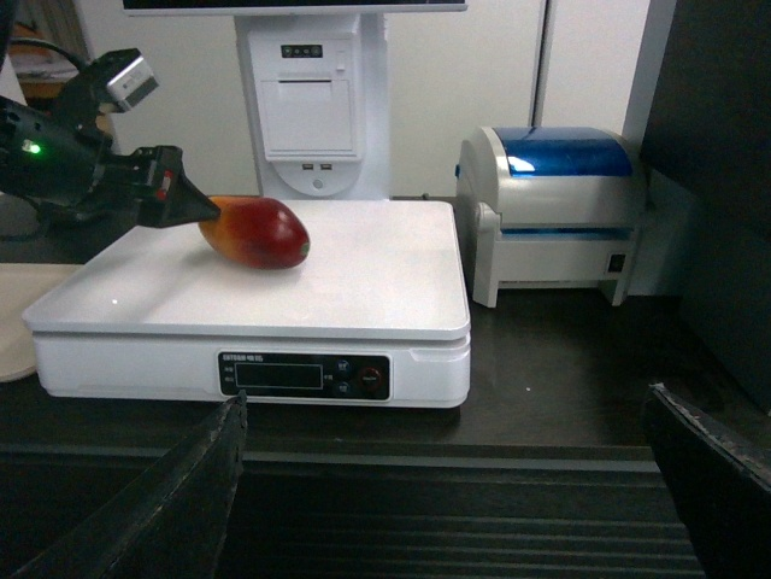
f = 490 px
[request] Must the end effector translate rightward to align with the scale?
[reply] No
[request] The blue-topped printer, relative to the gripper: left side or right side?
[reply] To grasp the blue-topped printer, the jaws have to slide right.
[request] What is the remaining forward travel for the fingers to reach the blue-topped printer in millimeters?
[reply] Only counting the approach direction, the blue-topped printer is forward of the fingertip plane by 396 millimeters.
